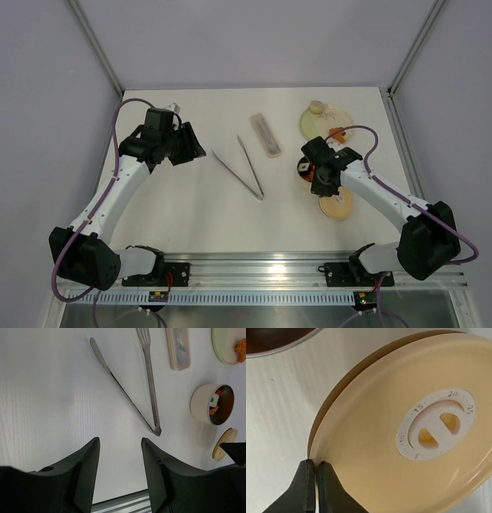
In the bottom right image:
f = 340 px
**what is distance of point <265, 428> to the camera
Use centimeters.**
22.6 cm.

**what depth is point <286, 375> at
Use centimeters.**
21.3 cm.

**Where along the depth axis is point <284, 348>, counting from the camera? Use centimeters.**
14.2 cm.

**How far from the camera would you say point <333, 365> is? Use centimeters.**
21.6 cm.

